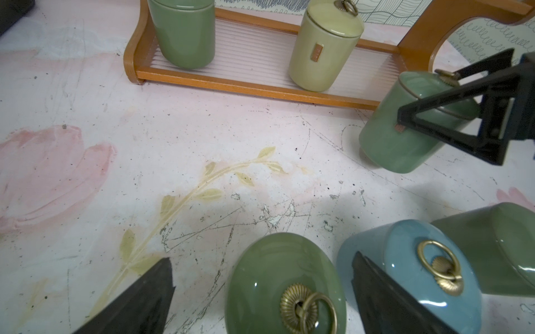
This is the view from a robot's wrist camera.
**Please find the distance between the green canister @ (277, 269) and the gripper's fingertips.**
About 2.1 cm.

